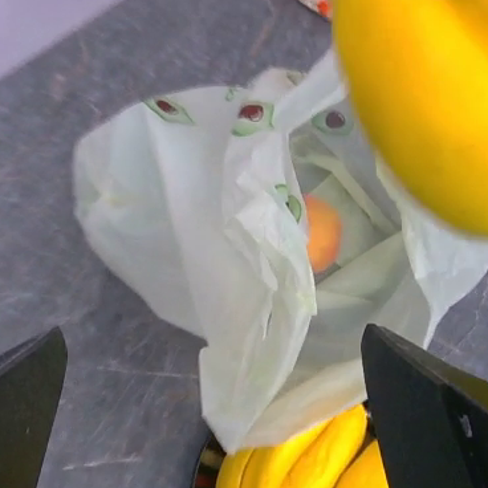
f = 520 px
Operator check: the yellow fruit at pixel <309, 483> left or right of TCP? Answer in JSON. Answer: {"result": "right"}
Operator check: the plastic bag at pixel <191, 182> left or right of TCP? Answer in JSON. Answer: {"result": "left"}
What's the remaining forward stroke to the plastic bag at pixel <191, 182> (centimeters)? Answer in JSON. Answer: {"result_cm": 23.4}
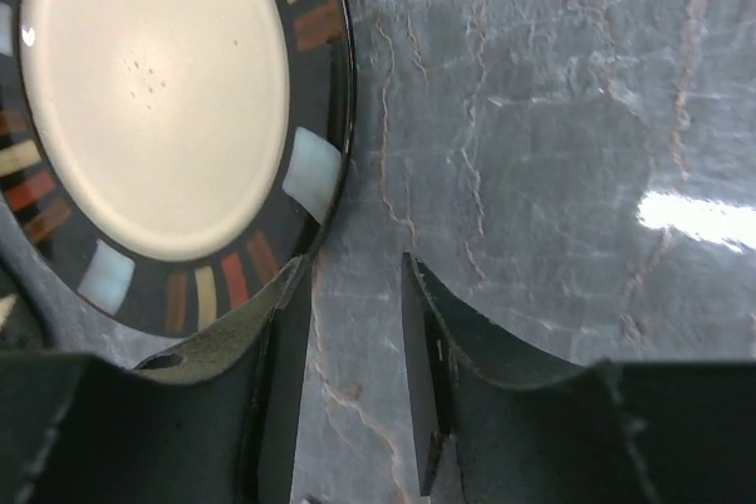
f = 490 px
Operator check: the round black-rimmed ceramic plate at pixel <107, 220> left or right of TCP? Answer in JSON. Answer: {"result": "left"}
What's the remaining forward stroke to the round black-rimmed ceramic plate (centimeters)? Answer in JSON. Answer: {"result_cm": 6.7}
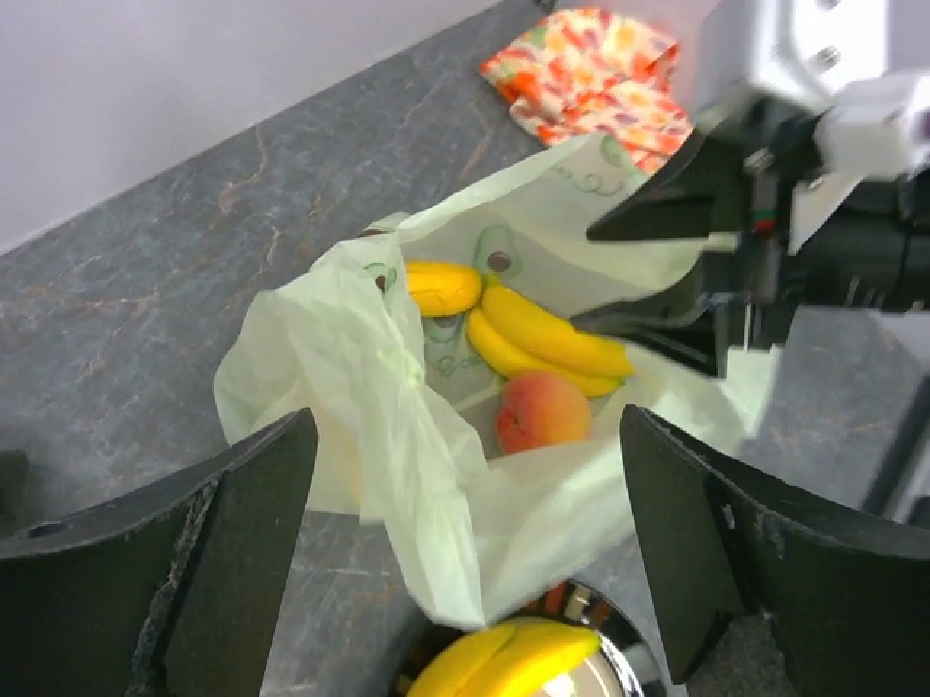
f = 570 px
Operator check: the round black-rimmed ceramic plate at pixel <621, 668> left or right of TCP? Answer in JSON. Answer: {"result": "right"}
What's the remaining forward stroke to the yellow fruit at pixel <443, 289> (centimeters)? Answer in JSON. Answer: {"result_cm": 27.3}
